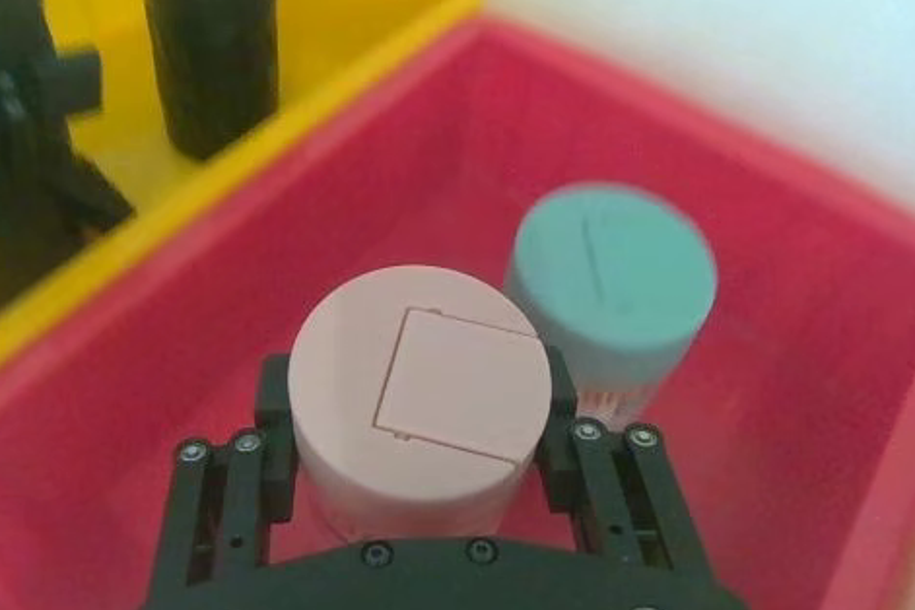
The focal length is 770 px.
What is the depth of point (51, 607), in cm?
20.8
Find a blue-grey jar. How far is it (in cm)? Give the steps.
Pixel: (612, 276)
Opposite edges: (552, 193), (678, 364)
Size in pixels = √((678 - 552)² + (364 - 193)²) = 212 px
Actual size ≈ 5.1 cm
Distance from the camera = focal length · actual size / size in pixels = 770 · 5.1 / 212 = 18.5 cm
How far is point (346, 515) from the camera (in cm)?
14.8
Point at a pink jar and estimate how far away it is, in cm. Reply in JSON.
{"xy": [428, 356], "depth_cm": 15.1}
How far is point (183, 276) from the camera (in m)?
0.201
